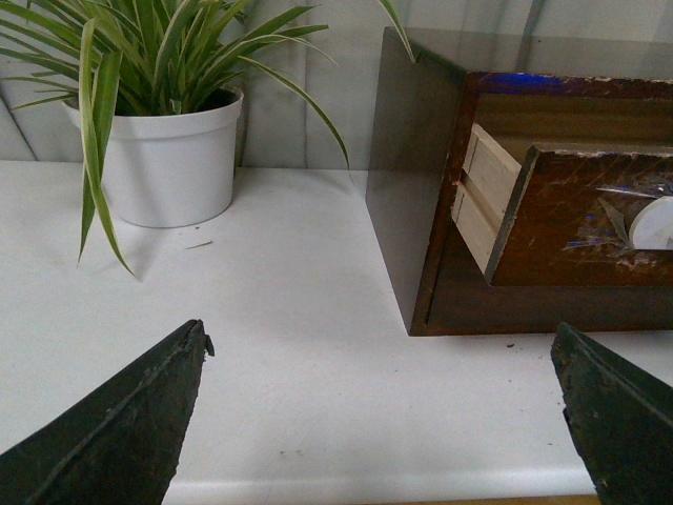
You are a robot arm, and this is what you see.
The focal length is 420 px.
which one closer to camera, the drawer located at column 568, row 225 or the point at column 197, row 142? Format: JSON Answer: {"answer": "drawer located at column 568, row 225"}
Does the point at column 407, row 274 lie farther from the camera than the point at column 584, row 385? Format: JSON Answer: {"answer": true}
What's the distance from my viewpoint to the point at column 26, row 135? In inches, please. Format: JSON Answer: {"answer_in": 23.3}
